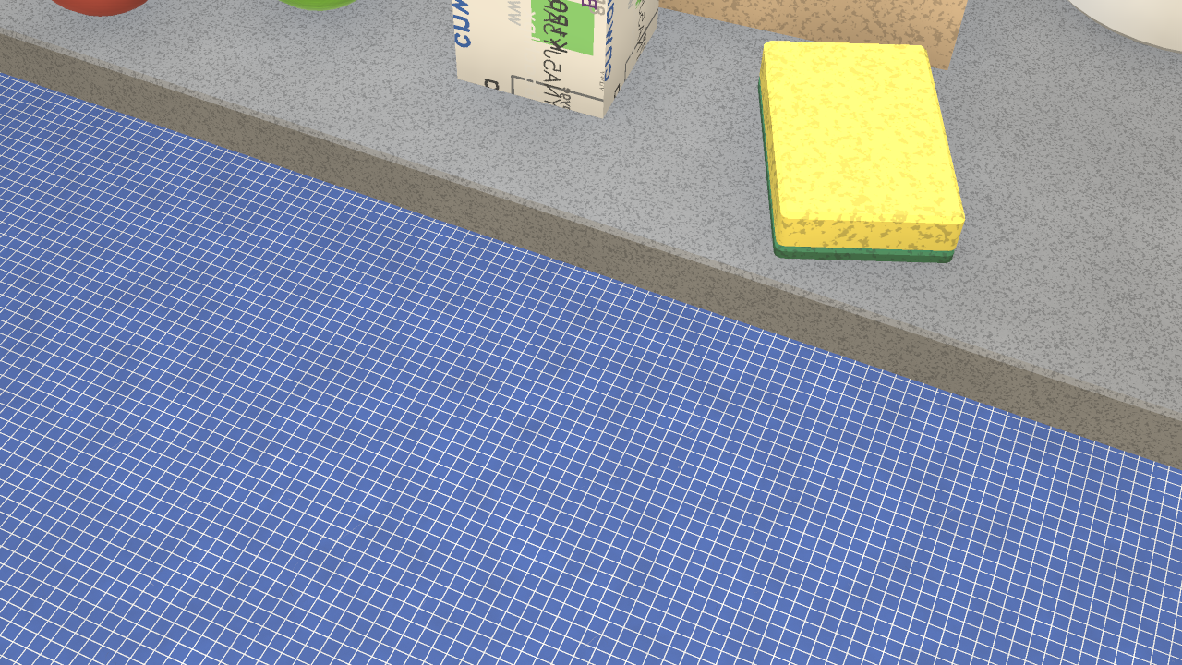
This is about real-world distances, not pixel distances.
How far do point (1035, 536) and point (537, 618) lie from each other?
56.4cm

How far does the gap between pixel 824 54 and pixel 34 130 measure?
1.59 metres

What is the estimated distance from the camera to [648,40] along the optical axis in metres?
0.62

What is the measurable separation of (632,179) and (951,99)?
15.5cm

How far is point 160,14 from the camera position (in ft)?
2.04

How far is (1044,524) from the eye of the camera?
1.49 meters

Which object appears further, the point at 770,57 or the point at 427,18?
the point at 427,18

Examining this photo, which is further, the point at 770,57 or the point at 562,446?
the point at 562,446

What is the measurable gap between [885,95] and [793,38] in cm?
8.0

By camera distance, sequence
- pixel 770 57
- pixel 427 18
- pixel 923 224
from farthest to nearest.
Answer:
pixel 427 18, pixel 770 57, pixel 923 224

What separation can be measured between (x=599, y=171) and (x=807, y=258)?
0.10m

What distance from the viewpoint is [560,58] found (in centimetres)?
56.5

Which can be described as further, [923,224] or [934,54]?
[934,54]

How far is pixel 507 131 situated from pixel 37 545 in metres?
1.09

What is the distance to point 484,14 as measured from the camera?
1.846 ft

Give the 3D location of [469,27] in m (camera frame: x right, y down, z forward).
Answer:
(-0.052, -0.131, 0.571)

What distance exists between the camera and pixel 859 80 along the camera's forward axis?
563mm

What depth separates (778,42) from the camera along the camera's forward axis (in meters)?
0.58

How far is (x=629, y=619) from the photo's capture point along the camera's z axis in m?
1.41

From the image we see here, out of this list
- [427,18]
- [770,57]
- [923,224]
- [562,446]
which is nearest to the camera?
[923,224]

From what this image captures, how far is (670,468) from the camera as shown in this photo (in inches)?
60.29

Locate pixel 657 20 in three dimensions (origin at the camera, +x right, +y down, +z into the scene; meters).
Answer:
(0.031, -0.146, 0.620)

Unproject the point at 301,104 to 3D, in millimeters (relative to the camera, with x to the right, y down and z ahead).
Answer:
(-127, -100, 583)
